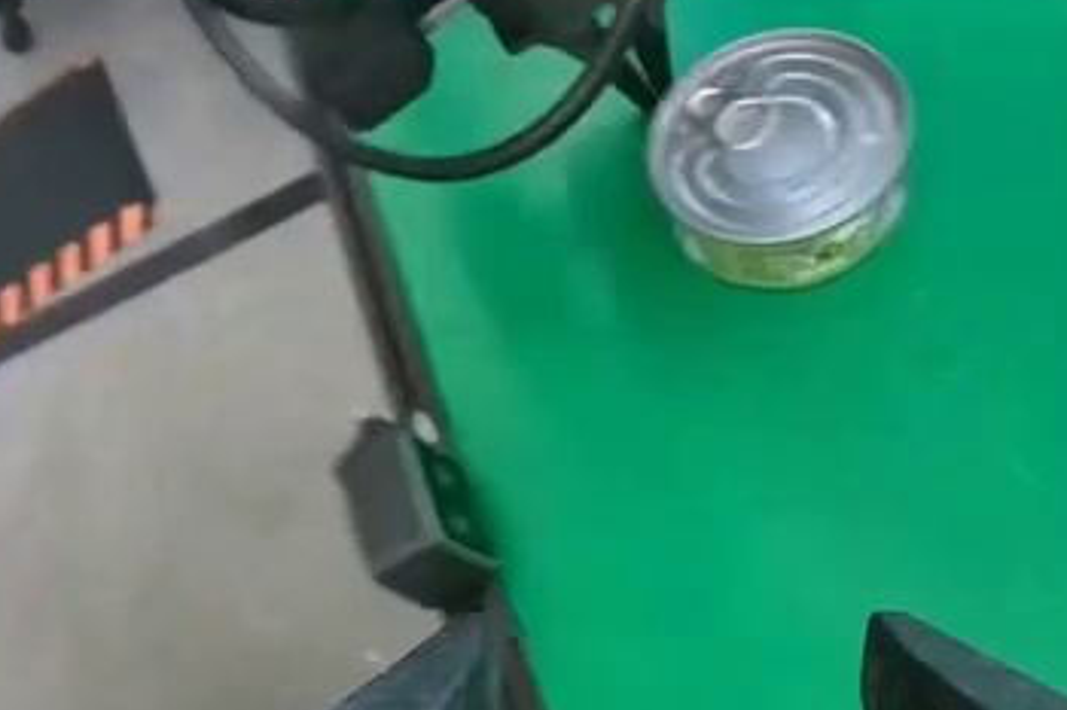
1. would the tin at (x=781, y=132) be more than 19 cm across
Nope.
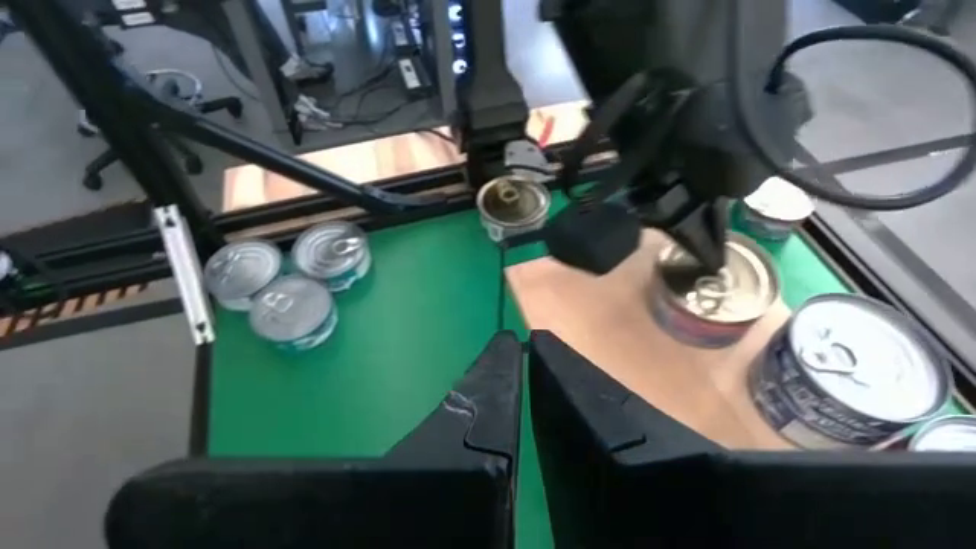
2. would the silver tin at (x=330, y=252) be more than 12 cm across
Nope.
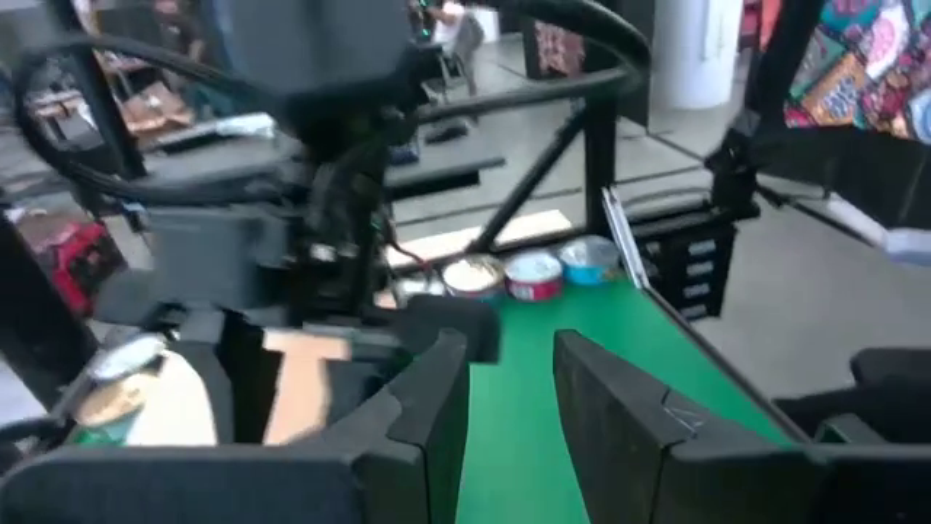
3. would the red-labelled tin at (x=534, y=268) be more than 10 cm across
Nope.
